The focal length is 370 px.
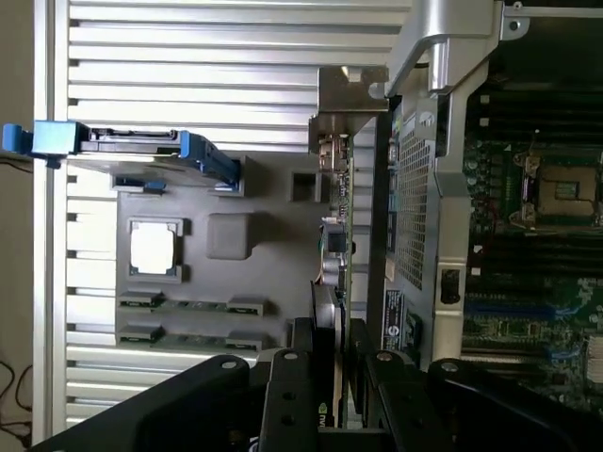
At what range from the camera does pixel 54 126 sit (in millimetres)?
221

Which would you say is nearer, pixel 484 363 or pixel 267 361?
pixel 267 361

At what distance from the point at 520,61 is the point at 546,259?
0.18 m

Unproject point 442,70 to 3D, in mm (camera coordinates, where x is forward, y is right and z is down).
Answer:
(208, 80, -90)

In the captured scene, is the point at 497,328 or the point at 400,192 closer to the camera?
the point at 400,192

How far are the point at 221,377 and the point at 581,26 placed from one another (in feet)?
0.87

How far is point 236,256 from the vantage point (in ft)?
0.78

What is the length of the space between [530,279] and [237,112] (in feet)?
1.09

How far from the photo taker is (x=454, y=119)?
0.713 feet

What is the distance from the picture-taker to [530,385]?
0.36 m

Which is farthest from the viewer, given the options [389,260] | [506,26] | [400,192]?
[389,260]

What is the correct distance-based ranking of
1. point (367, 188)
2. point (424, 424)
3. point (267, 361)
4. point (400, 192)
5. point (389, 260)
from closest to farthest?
point (424, 424)
point (267, 361)
point (400, 192)
point (389, 260)
point (367, 188)

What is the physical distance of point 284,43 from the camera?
14.64 inches

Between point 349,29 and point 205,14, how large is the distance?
5.75 inches

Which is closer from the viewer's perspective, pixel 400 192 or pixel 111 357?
pixel 400 192

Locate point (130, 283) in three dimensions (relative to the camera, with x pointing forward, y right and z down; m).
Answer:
(0.385, -0.177, 0.056)

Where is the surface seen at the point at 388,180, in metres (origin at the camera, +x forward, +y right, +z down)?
(0.356, 0.084, -0.048)

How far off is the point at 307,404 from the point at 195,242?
0.32 m

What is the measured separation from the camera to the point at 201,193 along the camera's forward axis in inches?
14.95

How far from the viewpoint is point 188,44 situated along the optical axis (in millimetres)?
378

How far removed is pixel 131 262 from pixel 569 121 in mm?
442

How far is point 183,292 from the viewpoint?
15.13 inches

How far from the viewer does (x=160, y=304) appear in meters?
0.37
